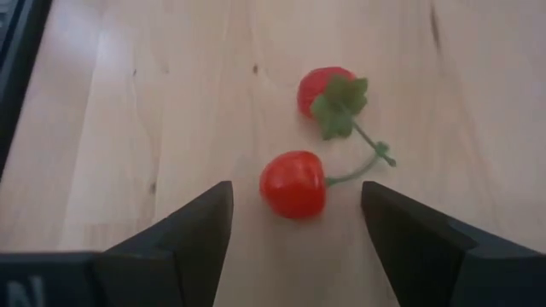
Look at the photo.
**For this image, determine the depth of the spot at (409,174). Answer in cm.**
Roughly 11 cm

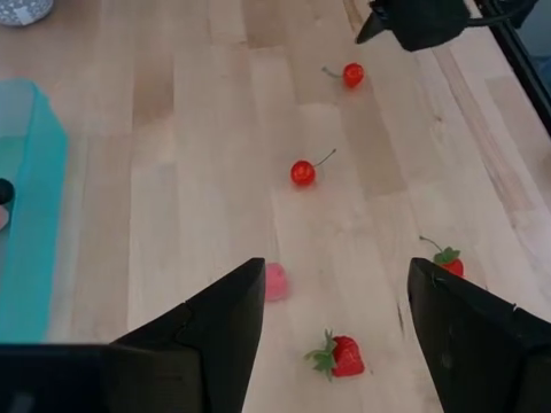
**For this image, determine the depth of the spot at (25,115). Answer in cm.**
Roughly 41 cm

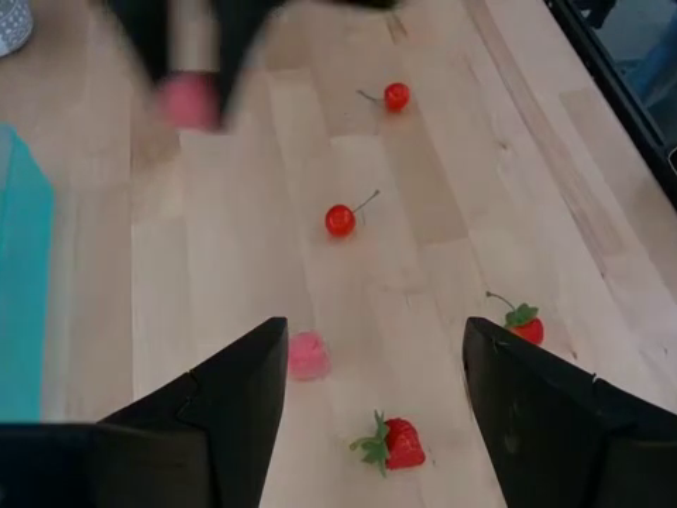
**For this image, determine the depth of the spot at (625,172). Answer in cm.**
Roughly 42 cm

